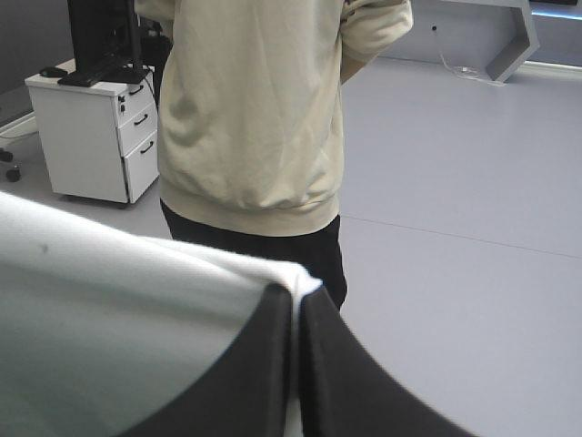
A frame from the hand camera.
Kindly provide the distance between the point at [85, 102] and the point at [354, 378].
A. 199.3 cm
B. 44.1 cm
C. 93.8 cm
A.
Kindly provide the distance between the point at [365, 15] and the point at [259, 363].
A. 106.3 cm
B. 35.3 cm
C. 61.3 cm
C.
Kindly provide the distance between the point at [332, 420] and the point at [266, 335].
2.9 cm.
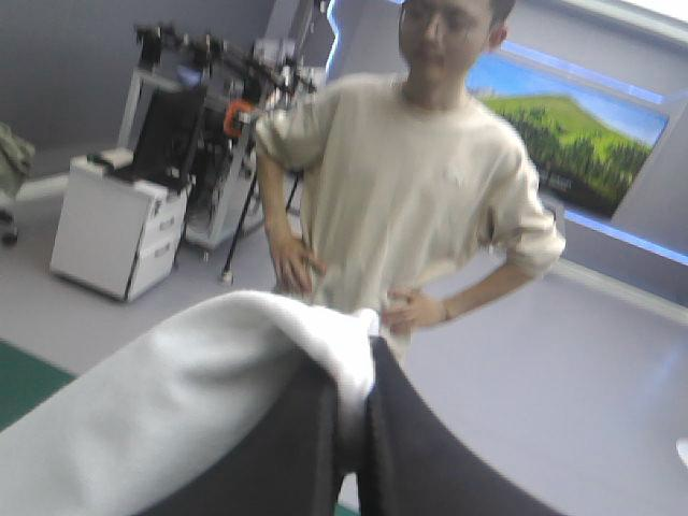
Kindly provide the distance between the point at [672, 77] and the T-shirt seen at [183, 414].
A. 219.6 cm
B. 542.8 cm
C. 345.2 cm
D. 853.4 cm
B.
Kindly provide the distance between the point at [672, 297] and the point at [373, 390].
A. 763.4 cm
B. 542.8 cm
B.
Kindly provide the distance between the point at [662, 46] and the point at [675, 268].
A. 188.5 cm
B. 324.5 cm
C. 961.7 cm
D. 558.6 cm
A.
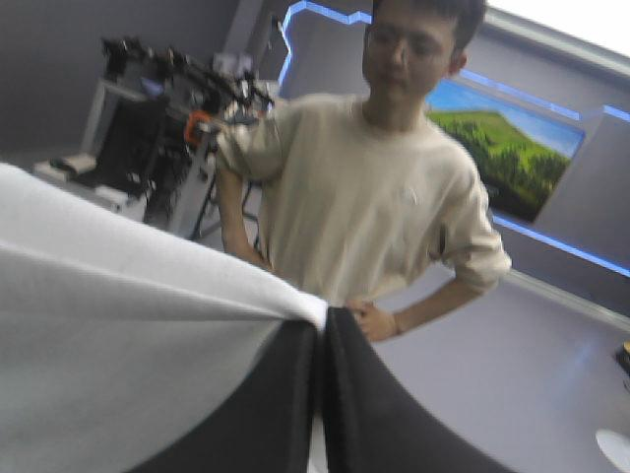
Kindly provide the distance between the point at [605, 254] and the point at [369, 45].
A. 463.8 cm
B. 136.6 cm
C. 251.7 cm
D. 74.1 cm
A.
Kindly provide the distance between the point at [216, 167] and the point at [547, 266].
A. 829.2 cm
B. 447.7 cm
B.
Kindly provide the distance between the point at [313, 402] and the point at [348, 377].
A. 1.9 cm
B. 4.1 cm
A.
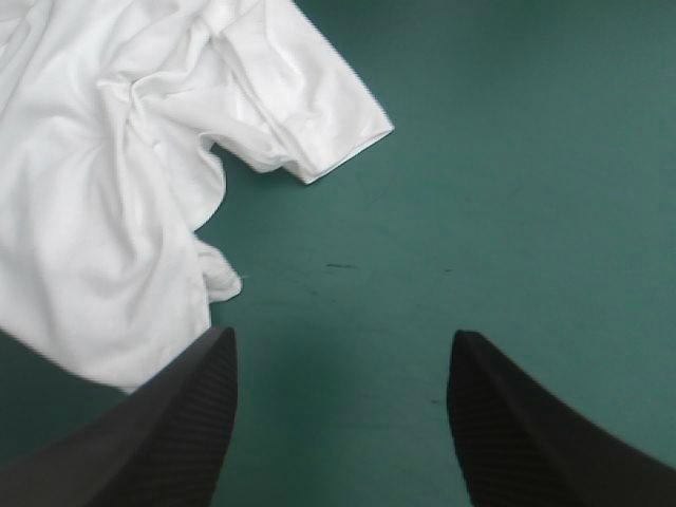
Kindly provide the distance between the T-shirt seen at [117, 190] and the point at [168, 26].
A. 11.4 cm
B. 40.6 cm
C. 21.5 cm
D. 6.0 cm
A.
Kindly provide the distance between the point at [638, 155] and the point at [467, 348].
A. 18.5 cm
B. 36.3 cm
C. 25.9 cm
D. 50.8 cm
B.
Kindly provide the distance between the point at [29, 246] and the point at [601, 293].
A. 37.7 cm
B. 67.3 cm
C. 120.1 cm
A.
